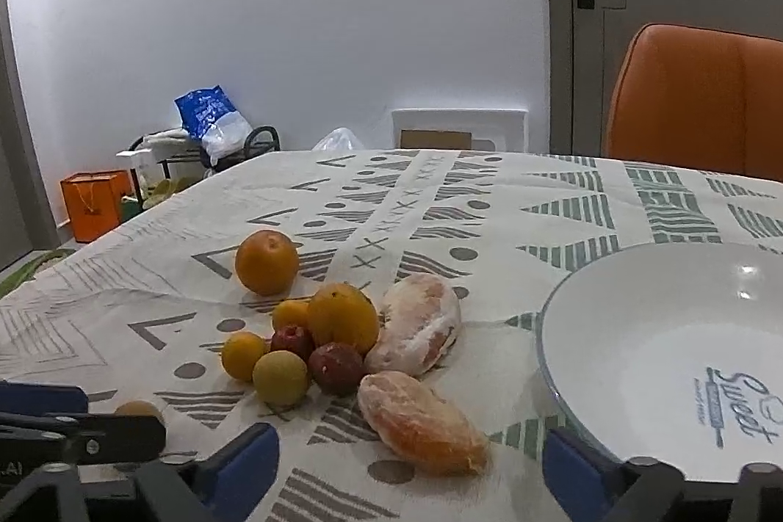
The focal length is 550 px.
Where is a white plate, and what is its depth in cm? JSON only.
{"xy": [706, 359], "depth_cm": 24.8}
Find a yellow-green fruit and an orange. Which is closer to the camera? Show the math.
Yellow-green fruit: pixel (281, 372), depth ≈ 24.5 cm
Orange: pixel (265, 259), depth ≈ 33.3 cm
Depths: 24.5 < 33.3
Answer: yellow-green fruit
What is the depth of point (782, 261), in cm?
26.3
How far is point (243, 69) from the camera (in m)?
1.884
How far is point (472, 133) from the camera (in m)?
1.734
